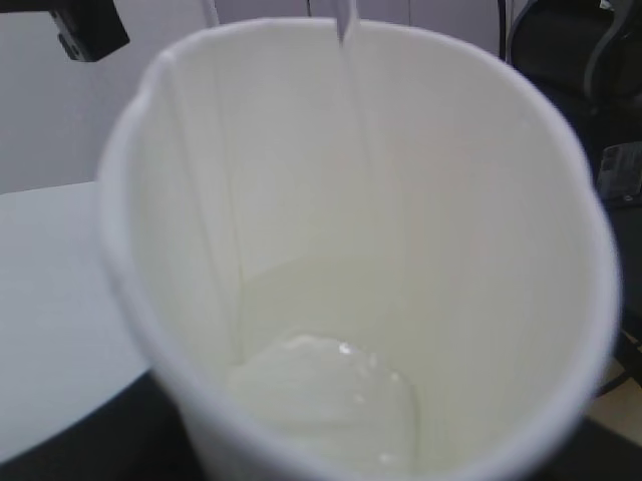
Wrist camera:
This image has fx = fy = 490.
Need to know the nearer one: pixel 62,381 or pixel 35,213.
pixel 62,381
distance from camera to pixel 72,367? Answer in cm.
about 40.1 centimeters
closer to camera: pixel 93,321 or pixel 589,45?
pixel 589,45
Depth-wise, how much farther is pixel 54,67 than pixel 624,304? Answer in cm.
about 26.6 centimeters
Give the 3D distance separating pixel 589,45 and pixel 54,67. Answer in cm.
about 57.6 centimeters
